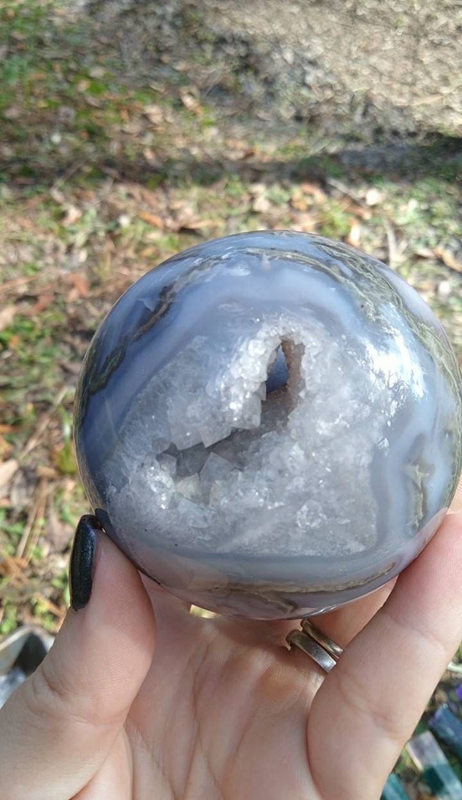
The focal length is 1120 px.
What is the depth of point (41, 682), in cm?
25.5
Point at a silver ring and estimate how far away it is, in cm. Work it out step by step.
Location: (315, 644)
Opposite edges: (294, 630), (337, 662)
Span in pixels = sqrt((337 - 294)^2 + (662 - 630)^2) = 54 px
Physical span: about 1.4 cm
Distance = focal length * physical span / span in pixels = 1120 * 1.4 / 54 = 29.0 cm
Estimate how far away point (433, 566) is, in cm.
25.9
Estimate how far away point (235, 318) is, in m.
0.236
